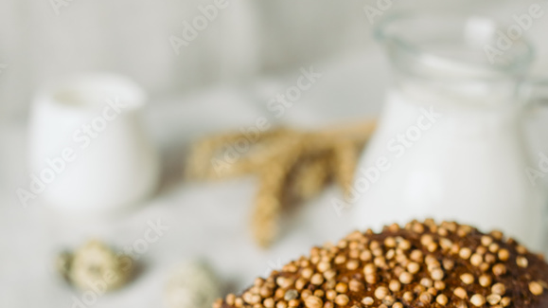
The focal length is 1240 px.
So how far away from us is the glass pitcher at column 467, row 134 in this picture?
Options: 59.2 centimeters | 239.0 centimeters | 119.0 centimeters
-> 59.2 centimeters
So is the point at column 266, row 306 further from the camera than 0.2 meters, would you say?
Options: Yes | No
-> Yes
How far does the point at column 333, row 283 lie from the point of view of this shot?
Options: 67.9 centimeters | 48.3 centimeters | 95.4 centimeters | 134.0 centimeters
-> 48.3 centimeters
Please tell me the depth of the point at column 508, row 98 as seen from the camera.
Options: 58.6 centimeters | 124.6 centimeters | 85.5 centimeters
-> 58.6 centimeters
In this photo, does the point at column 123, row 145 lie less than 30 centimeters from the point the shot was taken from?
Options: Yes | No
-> No
